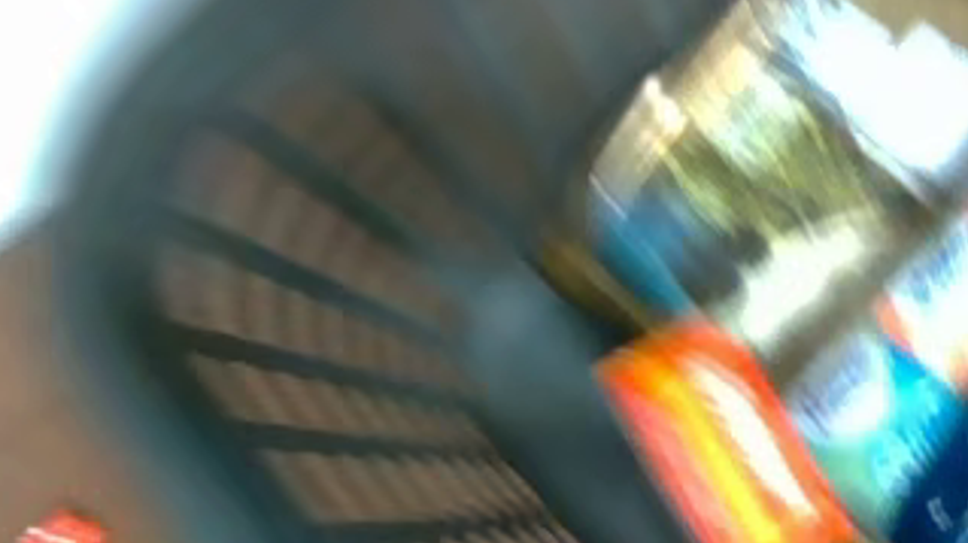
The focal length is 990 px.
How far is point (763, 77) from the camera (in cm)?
37.8
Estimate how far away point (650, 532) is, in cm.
41.1
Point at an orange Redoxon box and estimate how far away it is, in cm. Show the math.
Position in the image: (726, 459)
Endpoints: (662, 494), (791, 419)
Apparent size = √((791 - 662)² + (494 - 419)²) = 149 px
Real size ≈ 4.2 cm
Depth = focal length · real size / apparent size = 990 · 4.2 / 149 = 27.9 cm
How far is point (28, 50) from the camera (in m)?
0.538
